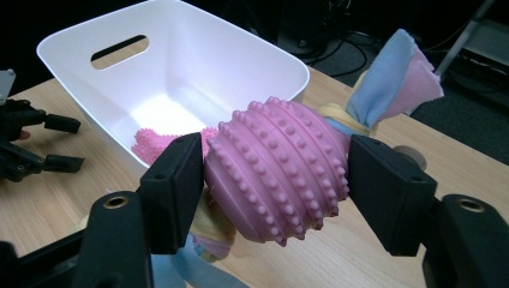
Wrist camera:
Tell me how far into the scene the pink knobbed ball sits, measured from the camera. 8.4 cm
How wide is the pink knobbed ball where the fingers would close on it? 4.7 cm
how far apart the ball come soft fabric strips @ column 393, row 78 and the pink knobbed ball @ column 277, row 168 5.2 cm
